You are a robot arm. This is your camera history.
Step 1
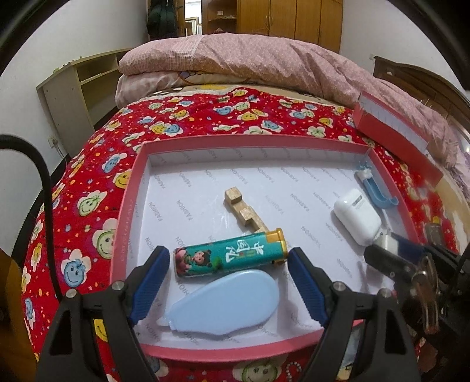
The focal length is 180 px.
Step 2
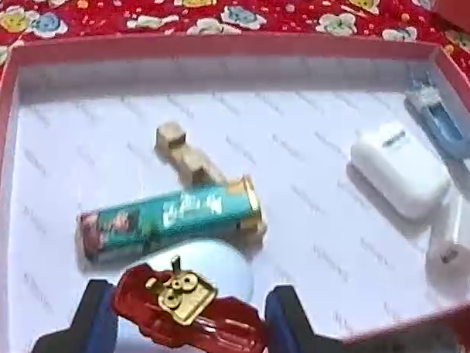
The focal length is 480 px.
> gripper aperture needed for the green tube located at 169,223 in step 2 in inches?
0.9
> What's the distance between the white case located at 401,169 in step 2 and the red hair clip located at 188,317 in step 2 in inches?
6.5
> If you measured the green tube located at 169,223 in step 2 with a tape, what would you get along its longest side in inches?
3.2
